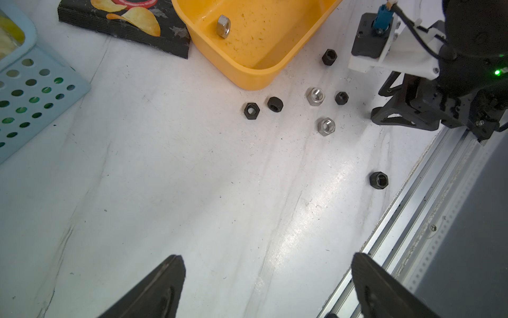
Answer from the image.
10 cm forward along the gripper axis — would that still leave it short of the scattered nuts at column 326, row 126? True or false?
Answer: True
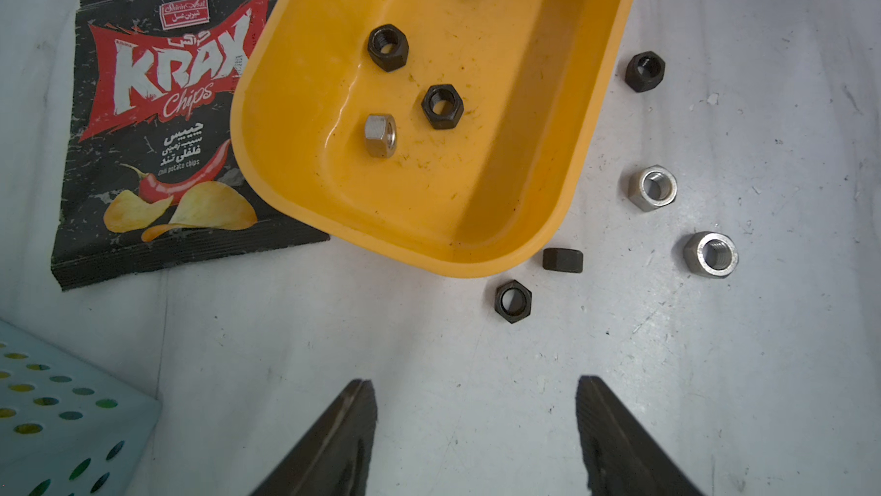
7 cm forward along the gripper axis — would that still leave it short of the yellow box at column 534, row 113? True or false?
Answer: True
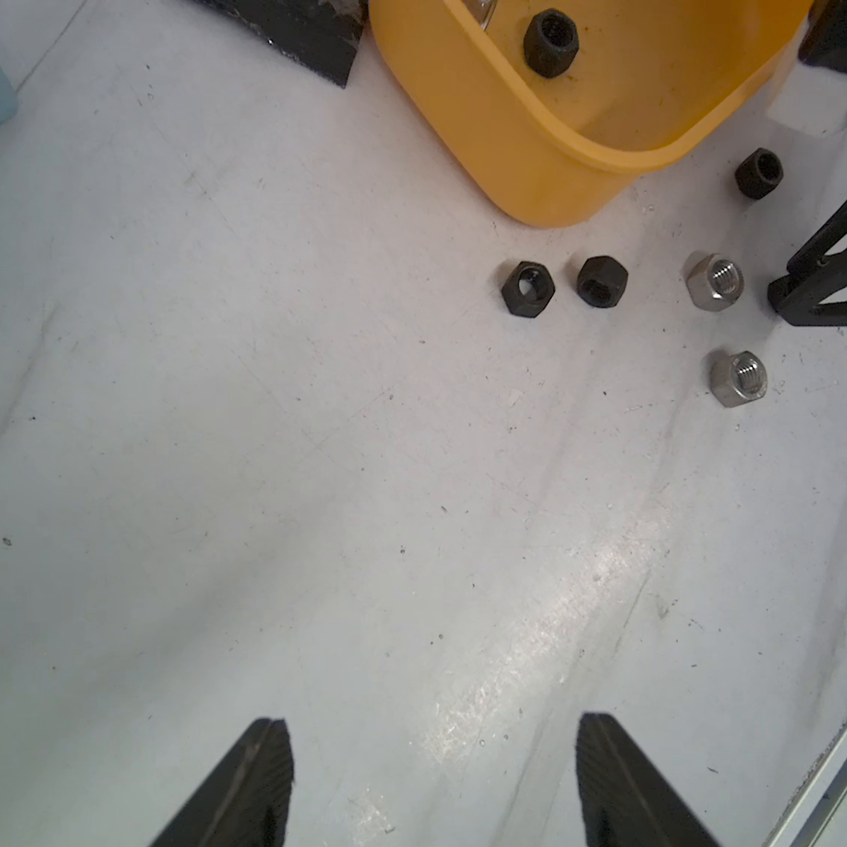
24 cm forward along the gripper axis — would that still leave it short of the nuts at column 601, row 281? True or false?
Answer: False
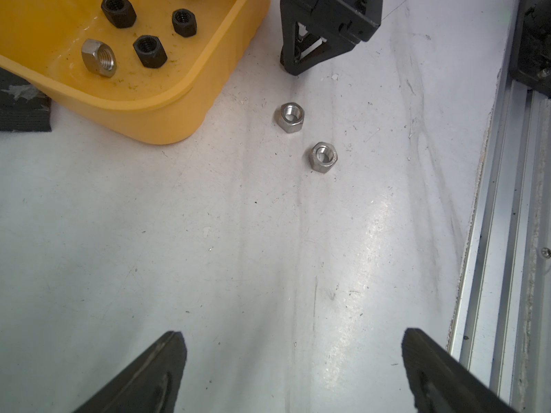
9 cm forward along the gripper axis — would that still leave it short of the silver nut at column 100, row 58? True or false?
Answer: True
